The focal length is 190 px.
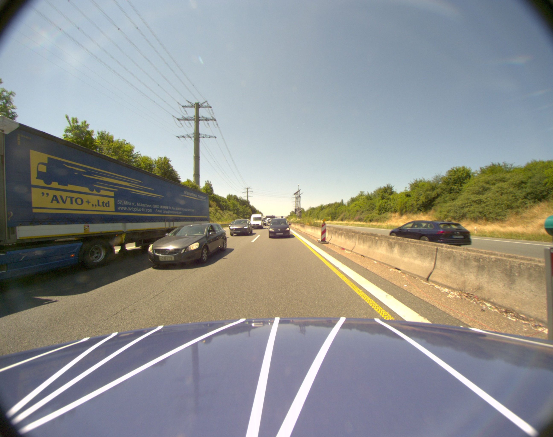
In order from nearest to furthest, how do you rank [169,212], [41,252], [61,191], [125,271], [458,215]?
[41,252] < [61,191] < [125,271] < [169,212] < [458,215]

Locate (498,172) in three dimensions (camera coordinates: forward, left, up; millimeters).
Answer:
(26445, -30015, 6502)

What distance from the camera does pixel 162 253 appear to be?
6.52 meters

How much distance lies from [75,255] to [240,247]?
6.85 meters

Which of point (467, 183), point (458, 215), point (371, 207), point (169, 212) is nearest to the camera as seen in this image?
point (169, 212)

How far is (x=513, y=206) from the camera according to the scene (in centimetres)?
2204

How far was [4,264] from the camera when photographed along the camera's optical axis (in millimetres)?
4387

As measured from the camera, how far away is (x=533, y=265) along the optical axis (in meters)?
6.97

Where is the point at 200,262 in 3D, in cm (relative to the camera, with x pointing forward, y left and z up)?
(668, 265, -146)

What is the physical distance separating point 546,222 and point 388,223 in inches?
944

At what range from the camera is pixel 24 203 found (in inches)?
188

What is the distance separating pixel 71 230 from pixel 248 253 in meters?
6.24

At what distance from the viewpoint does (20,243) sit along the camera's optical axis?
179 inches

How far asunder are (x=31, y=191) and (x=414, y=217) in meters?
46.2

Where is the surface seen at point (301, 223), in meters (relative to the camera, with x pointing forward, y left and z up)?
(26.70, -3.24, -0.42)

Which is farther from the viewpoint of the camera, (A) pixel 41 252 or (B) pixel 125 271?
(B) pixel 125 271

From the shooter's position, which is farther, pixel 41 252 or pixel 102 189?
pixel 102 189

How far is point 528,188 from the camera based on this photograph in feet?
70.8

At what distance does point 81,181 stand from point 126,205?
6.30 ft

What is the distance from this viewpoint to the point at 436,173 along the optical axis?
36256 millimetres

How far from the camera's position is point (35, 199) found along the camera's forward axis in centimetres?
499

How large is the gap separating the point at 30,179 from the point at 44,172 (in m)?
0.37
